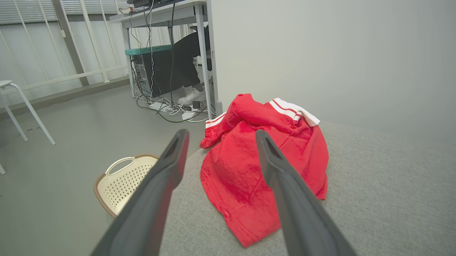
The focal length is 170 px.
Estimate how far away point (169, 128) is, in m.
1.34
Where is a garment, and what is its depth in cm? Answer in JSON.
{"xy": [246, 166], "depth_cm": 25.4}
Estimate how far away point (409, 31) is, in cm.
47.6
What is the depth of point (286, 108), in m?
0.35
